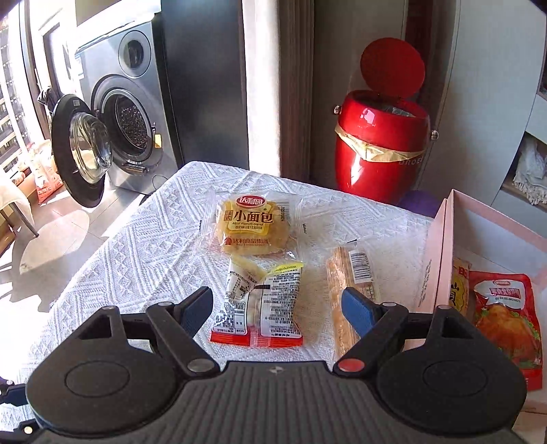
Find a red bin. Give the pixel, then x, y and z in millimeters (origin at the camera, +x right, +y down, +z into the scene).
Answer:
[381, 157], at (251, -174, 555)

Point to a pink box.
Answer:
(441, 253)

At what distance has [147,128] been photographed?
864mm

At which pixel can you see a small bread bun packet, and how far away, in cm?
(255, 227), 22.7 cm

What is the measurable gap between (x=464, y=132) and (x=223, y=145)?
0.990 meters

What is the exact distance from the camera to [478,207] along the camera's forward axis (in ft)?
0.678

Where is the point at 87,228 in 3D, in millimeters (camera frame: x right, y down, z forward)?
(-961, -11, 1041)

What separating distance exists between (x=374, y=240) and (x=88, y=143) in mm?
1072

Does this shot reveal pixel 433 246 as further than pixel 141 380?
Yes

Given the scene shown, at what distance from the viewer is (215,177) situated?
34.0 centimetres

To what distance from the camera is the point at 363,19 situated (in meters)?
0.590

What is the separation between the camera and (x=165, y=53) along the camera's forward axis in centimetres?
62.8

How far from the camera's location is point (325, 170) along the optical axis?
101.0cm

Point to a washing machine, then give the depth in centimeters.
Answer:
[120, 137], 102.2 centimeters

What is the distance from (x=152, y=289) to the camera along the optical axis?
21.4cm

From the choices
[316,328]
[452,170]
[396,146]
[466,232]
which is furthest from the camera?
[452,170]

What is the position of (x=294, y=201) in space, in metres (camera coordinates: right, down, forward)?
(0.021, -0.033, 0.291)

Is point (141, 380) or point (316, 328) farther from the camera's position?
point (316, 328)

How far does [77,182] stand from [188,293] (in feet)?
2.774

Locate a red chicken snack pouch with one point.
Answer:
(506, 318)

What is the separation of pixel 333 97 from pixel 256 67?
1.418 feet

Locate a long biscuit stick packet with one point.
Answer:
(337,285)

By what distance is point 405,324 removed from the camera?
0.076 metres
